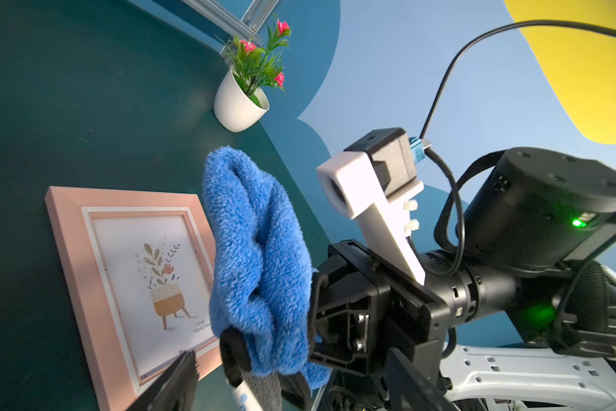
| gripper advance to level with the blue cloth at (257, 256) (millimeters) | 25 |
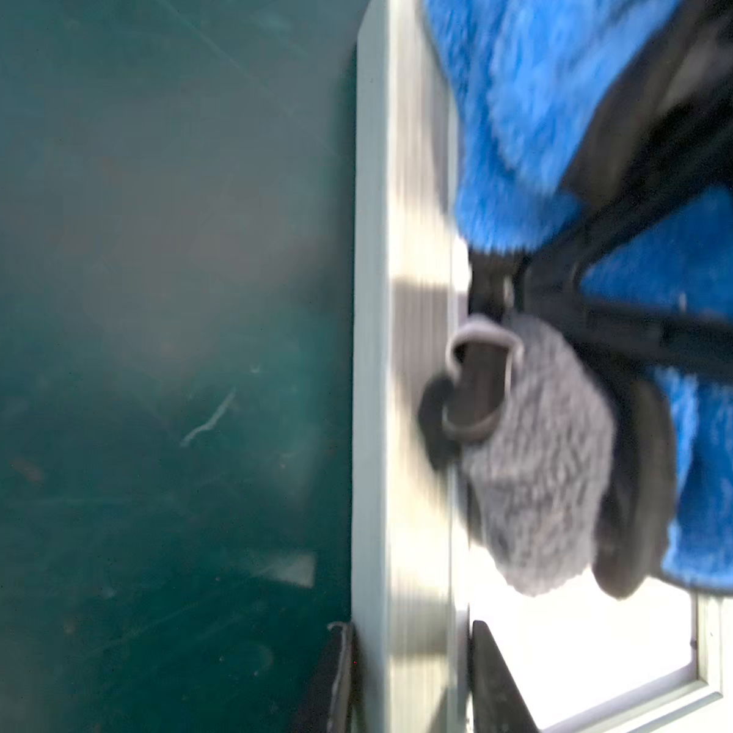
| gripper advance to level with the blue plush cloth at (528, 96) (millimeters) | 16 |
